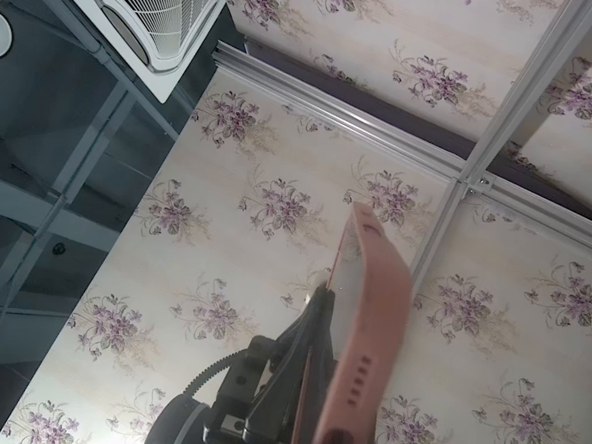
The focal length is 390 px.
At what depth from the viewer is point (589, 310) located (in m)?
0.662

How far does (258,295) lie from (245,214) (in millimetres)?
153

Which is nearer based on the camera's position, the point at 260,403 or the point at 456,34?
the point at 260,403

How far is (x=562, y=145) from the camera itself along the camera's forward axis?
2.053 ft

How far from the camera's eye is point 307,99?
0.813m

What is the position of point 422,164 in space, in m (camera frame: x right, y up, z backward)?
(0.248, 0.102, -0.761)

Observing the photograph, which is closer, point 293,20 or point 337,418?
point 337,418

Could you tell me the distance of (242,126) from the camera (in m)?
0.841

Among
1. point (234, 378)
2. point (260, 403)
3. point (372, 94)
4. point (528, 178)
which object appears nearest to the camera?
point (260, 403)

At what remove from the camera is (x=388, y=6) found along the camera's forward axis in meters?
0.604

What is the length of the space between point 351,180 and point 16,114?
2689mm

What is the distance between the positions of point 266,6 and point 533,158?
1.817 feet

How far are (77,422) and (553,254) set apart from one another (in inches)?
36.32

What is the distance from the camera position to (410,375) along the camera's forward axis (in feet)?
2.243

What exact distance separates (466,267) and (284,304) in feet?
1.141

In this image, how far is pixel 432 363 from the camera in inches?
26.90

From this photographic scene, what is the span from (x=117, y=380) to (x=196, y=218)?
12.61 inches

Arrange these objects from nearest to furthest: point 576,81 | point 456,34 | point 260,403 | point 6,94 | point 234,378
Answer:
point 260,403 < point 234,378 < point 576,81 < point 456,34 < point 6,94

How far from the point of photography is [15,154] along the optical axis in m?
2.638

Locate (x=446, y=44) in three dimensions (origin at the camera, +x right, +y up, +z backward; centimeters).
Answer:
(22.8, 24.6, -59.7)

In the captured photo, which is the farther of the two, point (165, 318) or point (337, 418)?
point (165, 318)

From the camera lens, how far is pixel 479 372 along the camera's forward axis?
668mm

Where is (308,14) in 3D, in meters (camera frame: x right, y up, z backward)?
(0.026, 0.335, -0.716)
